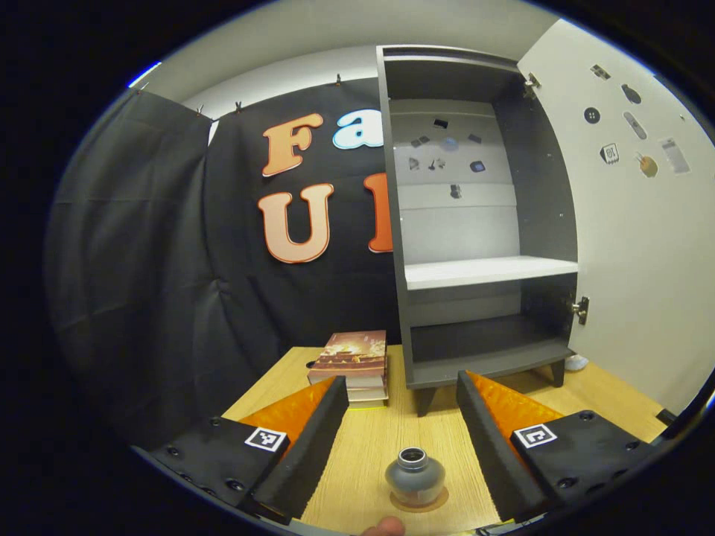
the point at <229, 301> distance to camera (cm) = 88.8
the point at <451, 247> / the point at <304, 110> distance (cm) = 92.2
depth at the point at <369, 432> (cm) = 37.7
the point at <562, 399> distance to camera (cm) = 28.6
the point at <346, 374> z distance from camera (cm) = 45.6
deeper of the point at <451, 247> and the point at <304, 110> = point at <304, 110>
